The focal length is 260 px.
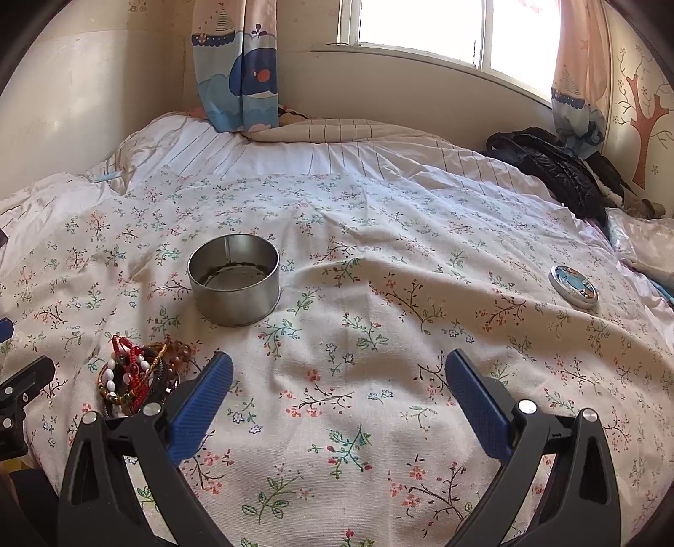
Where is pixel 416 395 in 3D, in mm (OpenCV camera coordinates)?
(65, 95, 195)

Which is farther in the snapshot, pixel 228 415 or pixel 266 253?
pixel 266 253

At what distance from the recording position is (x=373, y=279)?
0.277m

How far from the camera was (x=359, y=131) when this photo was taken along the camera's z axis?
81.0cm

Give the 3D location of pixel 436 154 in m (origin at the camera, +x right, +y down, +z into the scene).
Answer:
(0.309, -0.403, 0.704)

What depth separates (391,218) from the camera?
0.400 m

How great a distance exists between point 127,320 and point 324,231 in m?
0.280

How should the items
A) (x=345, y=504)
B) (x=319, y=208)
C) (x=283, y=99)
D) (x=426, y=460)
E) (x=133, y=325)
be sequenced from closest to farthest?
(x=345, y=504) < (x=426, y=460) < (x=133, y=325) < (x=319, y=208) < (x=283, y=99)

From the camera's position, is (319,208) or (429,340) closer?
(429,340)

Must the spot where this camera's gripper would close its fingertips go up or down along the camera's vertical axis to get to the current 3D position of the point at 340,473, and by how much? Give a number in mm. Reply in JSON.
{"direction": "down", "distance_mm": 81}

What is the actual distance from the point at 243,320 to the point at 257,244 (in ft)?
0.312

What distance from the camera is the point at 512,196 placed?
22.13 inches

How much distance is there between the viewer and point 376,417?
16.2 centimetres

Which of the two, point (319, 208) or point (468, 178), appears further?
point (468, 178)

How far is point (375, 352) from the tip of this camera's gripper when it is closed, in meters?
0.094

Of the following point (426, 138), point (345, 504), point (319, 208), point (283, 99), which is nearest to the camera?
point (345, 504)

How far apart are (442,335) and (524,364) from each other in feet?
0.304

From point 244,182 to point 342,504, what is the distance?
0.612 m

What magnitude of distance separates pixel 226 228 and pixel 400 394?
324mm

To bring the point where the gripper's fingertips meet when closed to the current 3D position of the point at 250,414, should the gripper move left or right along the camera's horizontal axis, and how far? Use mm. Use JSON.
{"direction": "left", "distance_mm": 65}

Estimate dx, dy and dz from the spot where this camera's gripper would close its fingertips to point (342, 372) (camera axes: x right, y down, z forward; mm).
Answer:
(3, 39, 79)

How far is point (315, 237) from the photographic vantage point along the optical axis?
1.143 feet

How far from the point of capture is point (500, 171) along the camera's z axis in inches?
25.33

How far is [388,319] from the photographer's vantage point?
0.238 m

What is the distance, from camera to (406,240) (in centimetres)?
32.9

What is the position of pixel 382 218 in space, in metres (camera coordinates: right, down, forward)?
(0.067, -0.098, 0.382)

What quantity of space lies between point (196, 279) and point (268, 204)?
8.84 inches
